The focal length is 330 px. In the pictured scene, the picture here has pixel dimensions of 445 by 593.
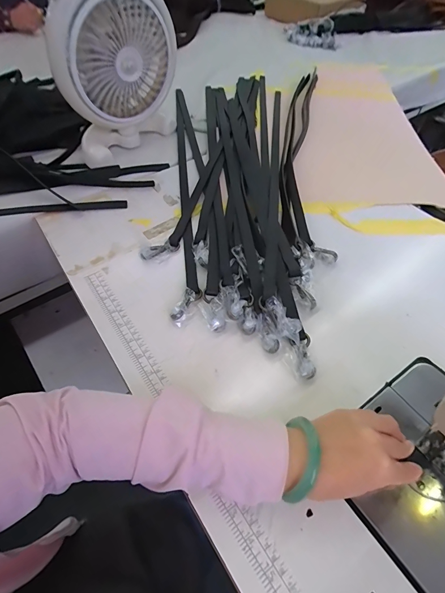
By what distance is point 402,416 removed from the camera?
1.103 feet

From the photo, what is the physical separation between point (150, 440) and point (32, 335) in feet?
1.844

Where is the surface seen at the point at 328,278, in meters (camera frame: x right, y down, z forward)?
(0.144, -0.024, 0.440)

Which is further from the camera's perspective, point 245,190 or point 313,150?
point 313,150

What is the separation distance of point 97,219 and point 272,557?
478 millimetres

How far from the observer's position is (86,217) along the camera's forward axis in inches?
20.37

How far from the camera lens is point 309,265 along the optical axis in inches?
17.41

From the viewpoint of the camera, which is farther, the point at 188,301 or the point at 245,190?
the point at 245,190

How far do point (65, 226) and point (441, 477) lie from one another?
569 mm

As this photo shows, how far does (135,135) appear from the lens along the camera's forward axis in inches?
26.25

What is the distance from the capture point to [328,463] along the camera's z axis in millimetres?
256

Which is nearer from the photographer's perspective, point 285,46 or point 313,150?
point 313,150

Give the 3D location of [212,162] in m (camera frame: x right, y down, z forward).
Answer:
(-0.020, -0.249, 0.606)

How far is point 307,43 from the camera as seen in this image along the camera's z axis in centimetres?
108.7

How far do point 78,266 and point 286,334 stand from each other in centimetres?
29.9

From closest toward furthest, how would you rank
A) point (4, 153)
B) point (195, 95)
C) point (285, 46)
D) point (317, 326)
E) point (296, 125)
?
1. point (317, 326)
2. point (4, 153)
3. point (296, 125)
4. point (195, 95)
5. point (285, 46)

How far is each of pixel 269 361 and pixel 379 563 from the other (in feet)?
0.631

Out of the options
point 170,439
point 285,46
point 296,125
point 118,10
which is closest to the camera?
point 170,439

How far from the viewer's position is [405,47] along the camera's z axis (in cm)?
123.3

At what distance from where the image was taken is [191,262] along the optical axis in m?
0.455

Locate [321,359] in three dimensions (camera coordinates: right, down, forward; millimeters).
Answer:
(114, 72, 373)

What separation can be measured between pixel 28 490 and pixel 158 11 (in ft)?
2.273

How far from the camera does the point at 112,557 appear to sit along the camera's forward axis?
494 millimetres
